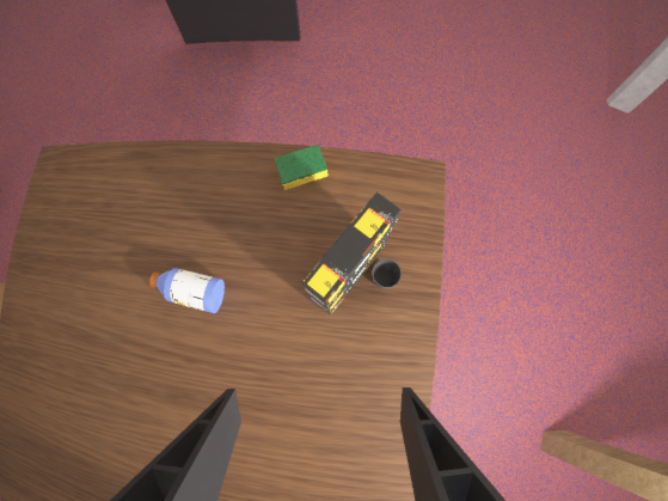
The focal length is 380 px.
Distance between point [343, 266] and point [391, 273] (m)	0.212m
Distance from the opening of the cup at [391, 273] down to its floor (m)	0.053m
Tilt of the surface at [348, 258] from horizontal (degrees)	0°
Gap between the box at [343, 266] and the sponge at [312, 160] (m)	0.136m
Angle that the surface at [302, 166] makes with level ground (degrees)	0°
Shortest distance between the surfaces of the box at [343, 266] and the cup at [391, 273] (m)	0.010m
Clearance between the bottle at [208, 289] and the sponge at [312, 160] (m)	0.205m
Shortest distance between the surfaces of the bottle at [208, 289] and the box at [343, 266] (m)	0.161m
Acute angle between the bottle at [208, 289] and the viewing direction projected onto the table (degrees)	75°
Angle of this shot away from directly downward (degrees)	14°
